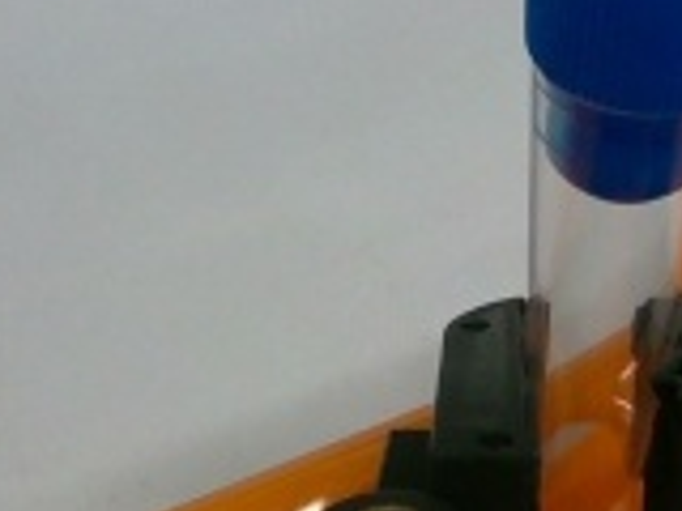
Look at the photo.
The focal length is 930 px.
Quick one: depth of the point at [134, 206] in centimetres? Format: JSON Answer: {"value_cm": 21.3}
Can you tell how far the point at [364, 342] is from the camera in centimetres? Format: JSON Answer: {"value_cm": 18.2}
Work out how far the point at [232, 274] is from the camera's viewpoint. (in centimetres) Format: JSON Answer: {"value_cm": 19.7}
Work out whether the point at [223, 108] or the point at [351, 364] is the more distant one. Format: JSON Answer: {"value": "point at [223, 108]"}
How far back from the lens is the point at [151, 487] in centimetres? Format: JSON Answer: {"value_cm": 16.8}
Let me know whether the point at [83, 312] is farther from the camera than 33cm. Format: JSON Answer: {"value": false}
